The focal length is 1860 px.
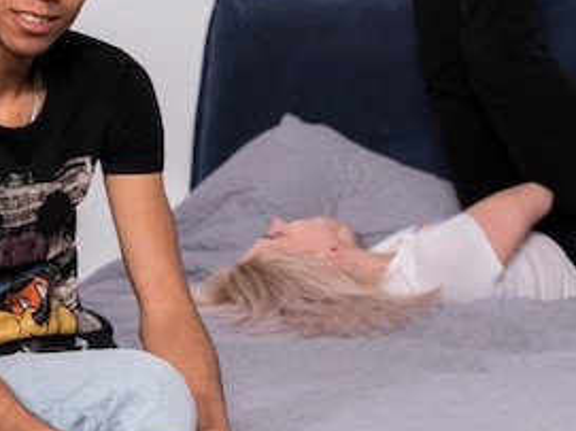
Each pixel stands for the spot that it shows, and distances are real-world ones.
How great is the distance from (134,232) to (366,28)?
4.80ft

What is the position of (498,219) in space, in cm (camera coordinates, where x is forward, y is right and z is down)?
(311, 35, 1)

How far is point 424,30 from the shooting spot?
132 inches

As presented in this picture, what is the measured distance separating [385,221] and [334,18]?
1.58 feet

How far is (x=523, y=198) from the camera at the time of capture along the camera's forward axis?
10.4ft

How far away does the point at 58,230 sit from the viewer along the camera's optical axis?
2123 mm

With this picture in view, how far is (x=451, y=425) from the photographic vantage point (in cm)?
217

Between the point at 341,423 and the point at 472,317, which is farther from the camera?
the point at 472,317

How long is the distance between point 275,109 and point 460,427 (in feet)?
4.93

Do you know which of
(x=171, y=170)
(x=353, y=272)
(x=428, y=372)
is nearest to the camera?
(x=428, y=372)

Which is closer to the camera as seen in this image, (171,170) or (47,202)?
(47,202)

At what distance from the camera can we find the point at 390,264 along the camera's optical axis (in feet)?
9.94

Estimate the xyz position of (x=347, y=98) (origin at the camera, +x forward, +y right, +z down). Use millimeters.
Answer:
(3525, 113, -221)

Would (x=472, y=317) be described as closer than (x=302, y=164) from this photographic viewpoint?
Yes

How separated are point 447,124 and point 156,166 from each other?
1243 millimetres

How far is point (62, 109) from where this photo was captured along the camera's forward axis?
2118 millimetres

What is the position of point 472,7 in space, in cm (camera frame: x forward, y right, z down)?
(323, 32, -36)

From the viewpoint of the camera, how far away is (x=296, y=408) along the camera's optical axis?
2291 mm

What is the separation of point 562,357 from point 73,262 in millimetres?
725

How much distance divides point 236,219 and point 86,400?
1.50m

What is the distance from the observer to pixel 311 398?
2341 millimetres

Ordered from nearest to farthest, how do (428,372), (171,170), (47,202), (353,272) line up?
(47,202) → (428,372) → (353,272) → (171,170)

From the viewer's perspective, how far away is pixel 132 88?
7.18 ft
